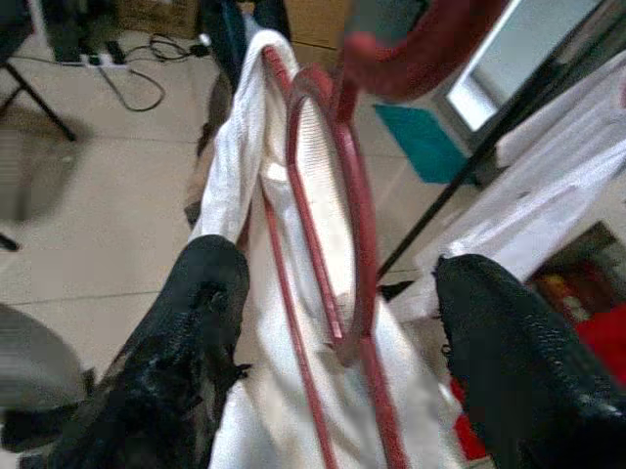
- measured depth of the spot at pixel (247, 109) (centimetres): 16.8
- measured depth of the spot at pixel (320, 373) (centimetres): 14.6
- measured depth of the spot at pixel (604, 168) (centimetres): 47.7
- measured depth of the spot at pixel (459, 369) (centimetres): 9.0
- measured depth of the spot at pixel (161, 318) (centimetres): 6.7
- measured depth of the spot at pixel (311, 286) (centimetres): 15.4
